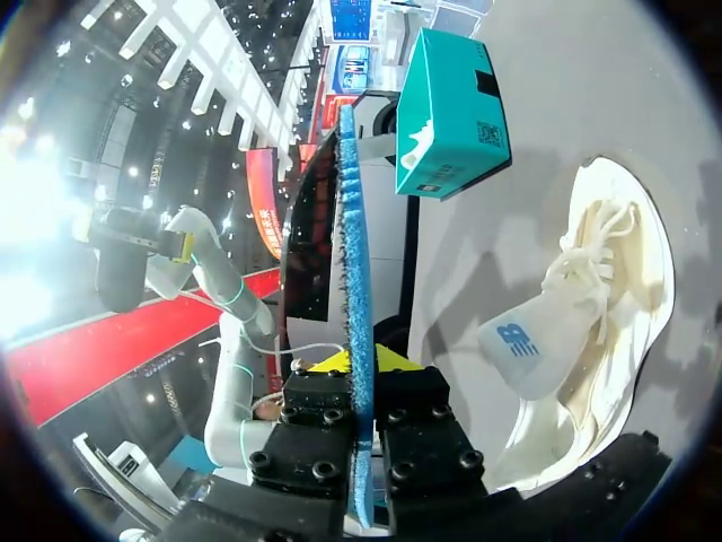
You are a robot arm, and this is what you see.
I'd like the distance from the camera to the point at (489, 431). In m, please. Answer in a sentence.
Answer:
The camera is 0.29 metres from the point at (489, 431).
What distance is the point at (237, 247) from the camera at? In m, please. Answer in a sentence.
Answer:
Its depth is about 5.66 metres.
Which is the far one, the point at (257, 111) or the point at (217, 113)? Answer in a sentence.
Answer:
The farther one is the point at (257, 111).
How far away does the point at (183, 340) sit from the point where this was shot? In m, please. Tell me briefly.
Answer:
Roughly 3.93 metres.
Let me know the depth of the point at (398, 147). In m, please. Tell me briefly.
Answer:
Around 0.64 metres.
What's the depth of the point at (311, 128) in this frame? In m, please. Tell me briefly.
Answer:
Roughly 5.87 metres from the viewpoint.
